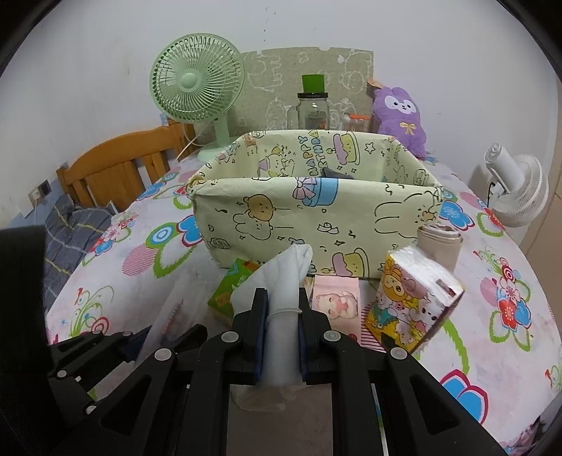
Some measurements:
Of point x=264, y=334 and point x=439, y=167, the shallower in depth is point x=264, y=334.
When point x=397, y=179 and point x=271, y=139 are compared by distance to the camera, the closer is point x=397, y=179.
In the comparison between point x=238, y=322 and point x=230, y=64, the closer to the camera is point x=238, y=322.
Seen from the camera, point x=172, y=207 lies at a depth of 33.1 cm.
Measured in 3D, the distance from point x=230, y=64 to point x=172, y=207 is 30.2 cm.
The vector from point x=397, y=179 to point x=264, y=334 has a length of 20.0 cm.
